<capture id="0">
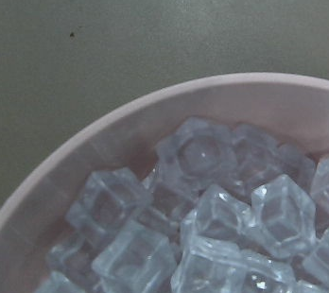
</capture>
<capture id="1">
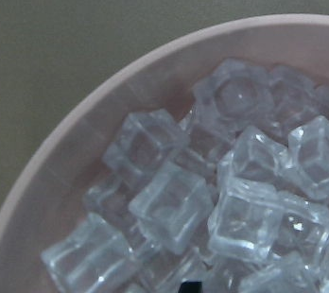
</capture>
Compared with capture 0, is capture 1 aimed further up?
No.
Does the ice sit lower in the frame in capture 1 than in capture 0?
No.
